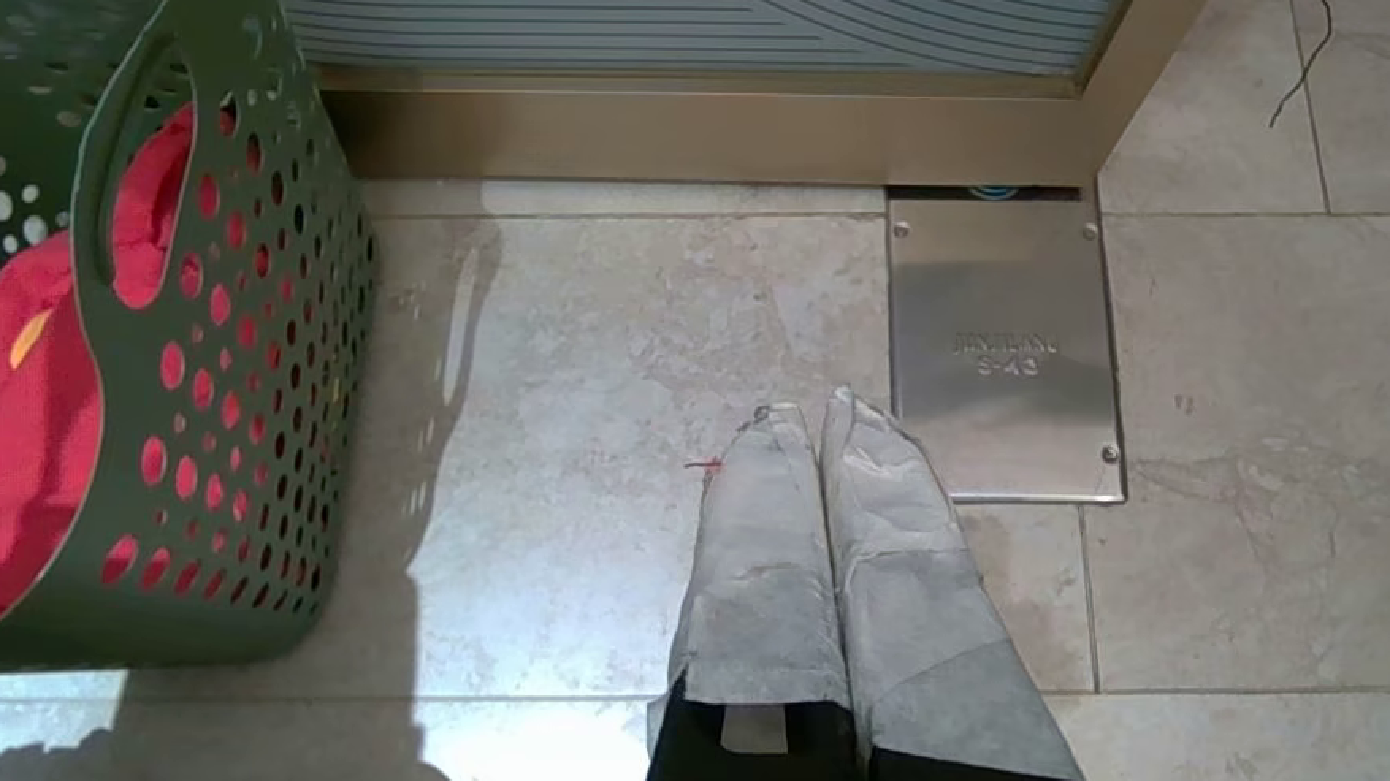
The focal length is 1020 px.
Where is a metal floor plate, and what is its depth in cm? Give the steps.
Location: (1005, 350)
Endpoints: (1001, 196), (1009, 503)
Size in the image = sqrt((1009 - 1001)**2 + (503 - 196)**2) = 307 px
True size ~ 23.3 cm
Distance = focal length * true size / size in the image = 1020 * 23.3 / 307 = 77.4 cm
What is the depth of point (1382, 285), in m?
0.754
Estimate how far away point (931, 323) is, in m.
0.740
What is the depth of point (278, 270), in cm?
52.5
